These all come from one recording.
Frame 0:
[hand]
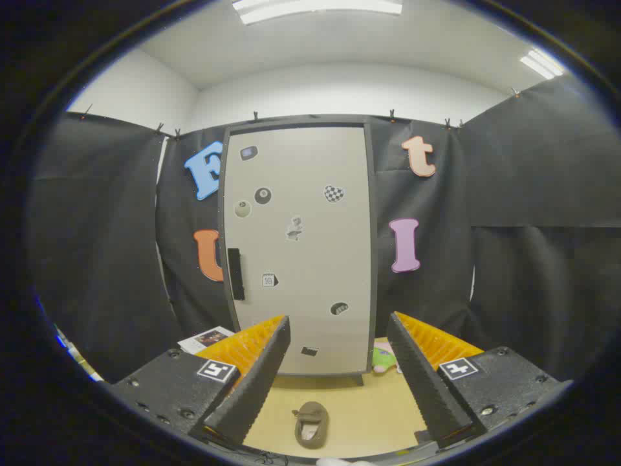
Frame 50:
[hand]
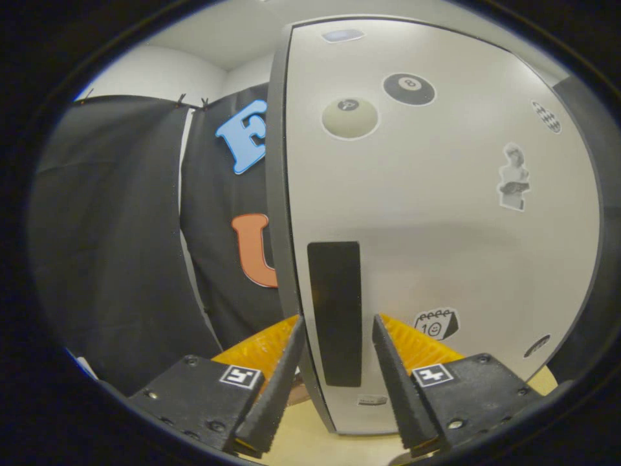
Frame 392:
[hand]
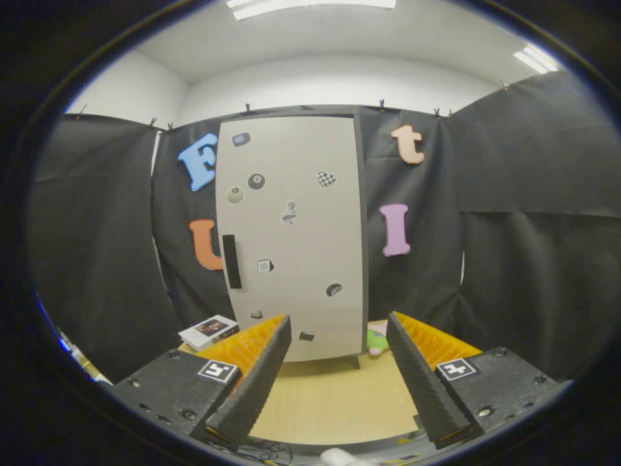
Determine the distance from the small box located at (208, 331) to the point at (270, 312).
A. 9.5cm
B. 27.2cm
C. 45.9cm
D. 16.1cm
C
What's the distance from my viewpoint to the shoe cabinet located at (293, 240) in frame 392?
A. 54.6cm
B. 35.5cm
A
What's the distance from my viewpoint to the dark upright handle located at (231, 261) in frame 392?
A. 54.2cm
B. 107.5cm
A
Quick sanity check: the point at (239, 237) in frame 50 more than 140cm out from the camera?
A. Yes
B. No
B
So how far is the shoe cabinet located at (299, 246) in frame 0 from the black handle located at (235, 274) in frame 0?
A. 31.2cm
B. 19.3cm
B
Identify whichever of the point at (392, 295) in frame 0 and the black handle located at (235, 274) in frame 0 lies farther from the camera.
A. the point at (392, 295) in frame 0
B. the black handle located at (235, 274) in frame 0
A
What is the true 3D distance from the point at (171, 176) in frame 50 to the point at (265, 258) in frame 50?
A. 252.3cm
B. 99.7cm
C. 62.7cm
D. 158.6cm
C
